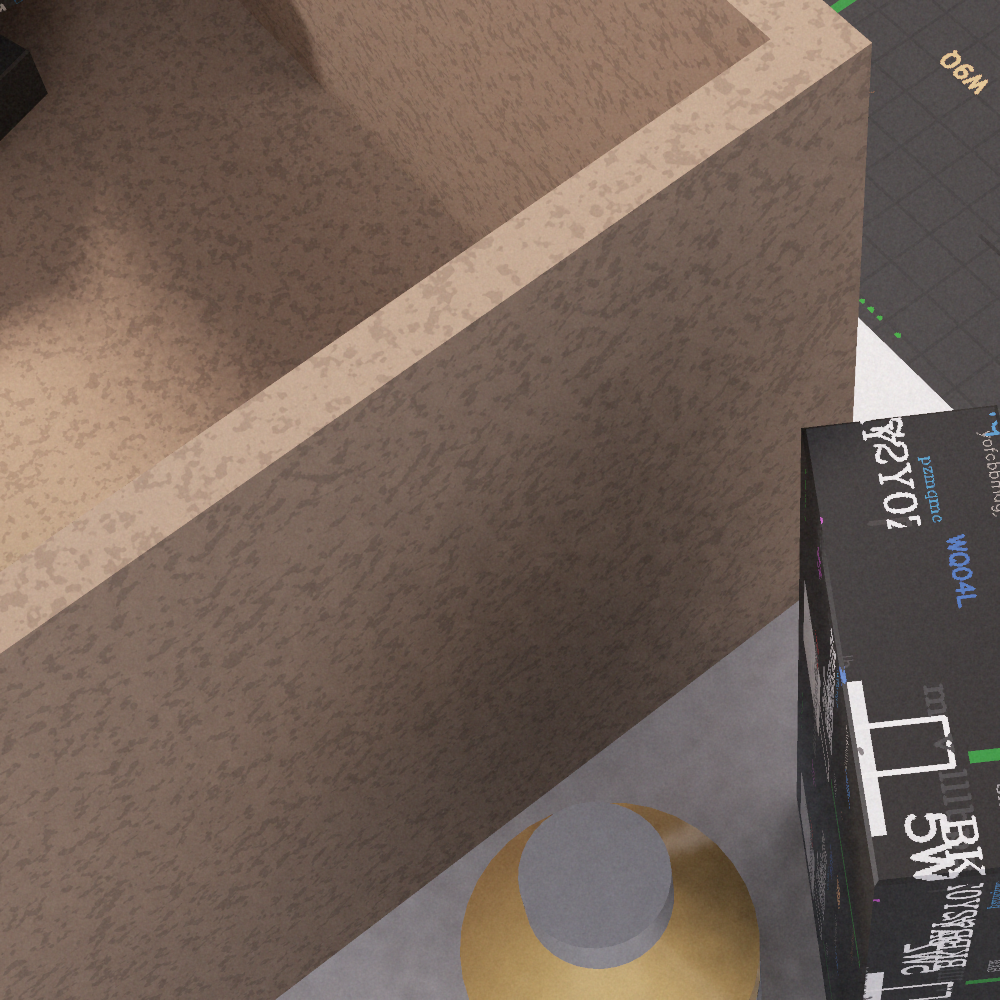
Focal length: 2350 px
Question: What distance is the bottle @ <611, 913> from the camera at?
(A) 0.254 m
(B) 0.811 m
(C) 1.449 m
(D) 0.454 m
Answer: (D)

Question: What distance is point <884, 468> from the camera at?
(A) 0.438 m
(B) 0.212 m
(C) 0.904 m
Answer: (A)

Question: What distance is point <397, 958> from the camera at?
(A) 1.127 m
(B) 0.601 m
(C) 2.111 m
Answer: (B)

Question: What distance is point <865, 105> from the camera at?
(A) 0.101 m
(B) 0.466 m
(C) 0.217 m
Answer: (B)

Question: What distance is point <584, 462> from the camera at?
(A) 0.497 m
(B) 0.243 m
Answer: (A)

Question: What distance is point <371, 673> from the camera at?
(A) 0.503 m
(B) 0.859 m
(C) 0.295 m
Answer: (A)

Question: From where this photo was taken, how far away is point <52, 258>?
(A) 1.173 m
(B) 0.716 m
Answer: (B)

Question: What distance separates point <52, 258> from point <21, 818>?
(A) 0.582 m
(B) 0.156 m
(C) 0.301 m
Answer: (C)

